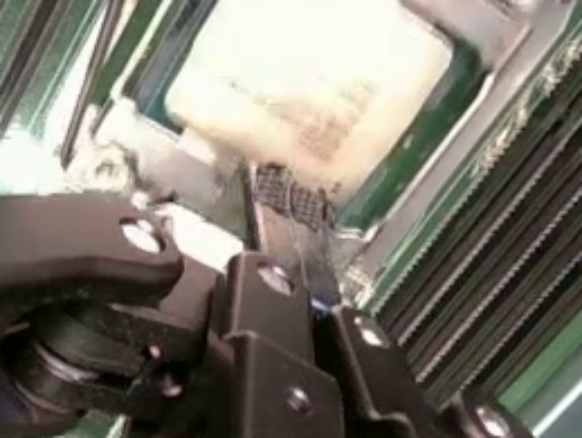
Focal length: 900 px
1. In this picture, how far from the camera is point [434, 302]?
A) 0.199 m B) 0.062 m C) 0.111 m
A)
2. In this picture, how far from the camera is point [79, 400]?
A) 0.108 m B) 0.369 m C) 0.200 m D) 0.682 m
A)
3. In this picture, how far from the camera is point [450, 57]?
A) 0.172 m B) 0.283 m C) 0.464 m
A)
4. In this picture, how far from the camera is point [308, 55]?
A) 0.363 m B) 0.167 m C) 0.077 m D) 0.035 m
B)
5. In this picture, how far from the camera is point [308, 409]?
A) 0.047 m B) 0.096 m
B)
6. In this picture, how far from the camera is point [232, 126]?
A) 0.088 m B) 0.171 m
B)
